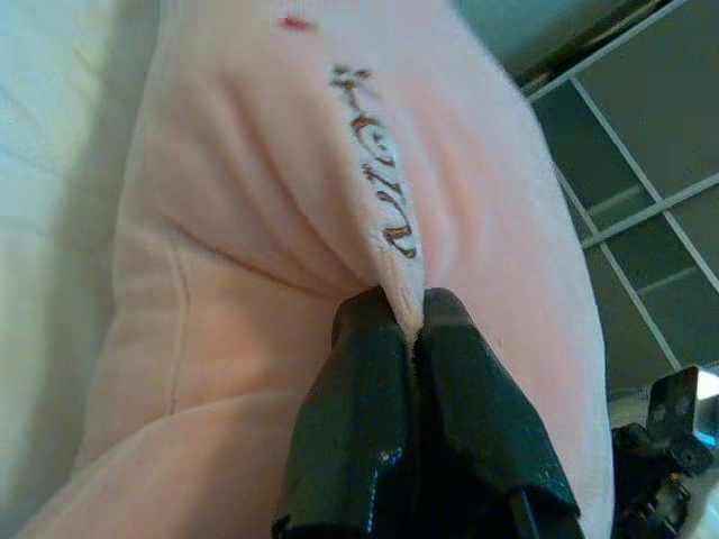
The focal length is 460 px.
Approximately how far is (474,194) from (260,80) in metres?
0.07

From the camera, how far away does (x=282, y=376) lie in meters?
0.10

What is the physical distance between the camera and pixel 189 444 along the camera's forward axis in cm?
8.5

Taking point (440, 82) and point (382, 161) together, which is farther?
point (440, 82)

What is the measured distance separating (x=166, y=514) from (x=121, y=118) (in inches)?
7.92

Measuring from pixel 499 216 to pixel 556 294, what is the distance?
2.9 centimetres

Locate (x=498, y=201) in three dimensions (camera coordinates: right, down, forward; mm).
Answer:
(41, -21, 142)

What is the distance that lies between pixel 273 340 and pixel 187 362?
0.063ft

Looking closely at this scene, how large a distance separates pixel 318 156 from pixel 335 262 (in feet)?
0.07

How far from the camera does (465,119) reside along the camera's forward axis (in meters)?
0.16

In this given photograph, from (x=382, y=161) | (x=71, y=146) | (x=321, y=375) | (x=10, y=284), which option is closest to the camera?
(x=321, y=375)

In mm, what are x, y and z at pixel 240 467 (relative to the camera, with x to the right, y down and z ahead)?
(-22, 35, 82)

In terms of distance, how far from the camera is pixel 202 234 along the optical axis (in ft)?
0.36

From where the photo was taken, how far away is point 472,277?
12.0cm

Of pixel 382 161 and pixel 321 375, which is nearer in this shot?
pixel 321 375

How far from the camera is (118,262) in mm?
128

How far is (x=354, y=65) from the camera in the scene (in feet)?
0.37

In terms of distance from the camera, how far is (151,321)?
10.8 cm

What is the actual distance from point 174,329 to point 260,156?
43 mm

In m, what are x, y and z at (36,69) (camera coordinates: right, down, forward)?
(-0.142, -0.087, 0.197)

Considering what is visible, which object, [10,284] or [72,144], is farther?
[72,144]

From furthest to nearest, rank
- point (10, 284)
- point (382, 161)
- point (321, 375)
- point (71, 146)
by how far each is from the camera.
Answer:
point (71, 146) → point (10, 284) → point (382, 161) → point (321, 375)

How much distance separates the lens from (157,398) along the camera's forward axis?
3.83 inches
